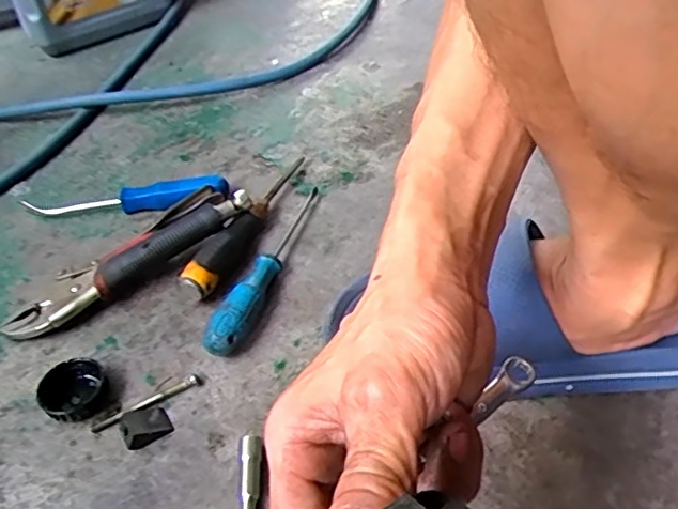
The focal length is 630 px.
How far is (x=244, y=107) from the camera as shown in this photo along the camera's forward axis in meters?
0.72

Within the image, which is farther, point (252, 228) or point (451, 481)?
point (252, 228)

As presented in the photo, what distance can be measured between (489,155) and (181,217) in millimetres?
322

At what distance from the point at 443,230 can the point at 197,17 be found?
0.79 metres

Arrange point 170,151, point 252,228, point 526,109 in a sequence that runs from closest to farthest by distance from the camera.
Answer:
1. point 526,109
2. point 252,228
3. point 170,151

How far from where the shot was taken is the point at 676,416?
401mm

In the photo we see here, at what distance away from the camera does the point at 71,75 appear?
0.81 meters

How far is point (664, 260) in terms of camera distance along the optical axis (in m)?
0.34

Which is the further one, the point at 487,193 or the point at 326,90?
the point at 326,90

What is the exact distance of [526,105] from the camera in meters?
0.26

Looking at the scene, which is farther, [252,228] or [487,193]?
[252,228]

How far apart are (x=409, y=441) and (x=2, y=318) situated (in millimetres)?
418

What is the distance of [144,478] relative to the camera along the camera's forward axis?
1.310 feet

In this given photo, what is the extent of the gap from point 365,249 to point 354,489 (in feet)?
1.15

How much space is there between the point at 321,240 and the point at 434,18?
48.5cm

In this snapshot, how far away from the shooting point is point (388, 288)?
245 millimetres

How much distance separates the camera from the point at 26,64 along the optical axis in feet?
2.67

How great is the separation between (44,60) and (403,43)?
47.8cm

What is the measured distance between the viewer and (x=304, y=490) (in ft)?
0.74

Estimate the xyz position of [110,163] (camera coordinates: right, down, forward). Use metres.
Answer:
(-0.239, -0.096, 0.656)

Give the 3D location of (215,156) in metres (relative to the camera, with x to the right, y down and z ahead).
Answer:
(-0.129, -0.102, 0.651)

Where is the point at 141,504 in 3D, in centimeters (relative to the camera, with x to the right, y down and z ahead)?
(-12.2, 15.4, 38.6)

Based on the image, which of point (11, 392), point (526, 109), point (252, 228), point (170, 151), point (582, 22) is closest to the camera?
point (582, 22)
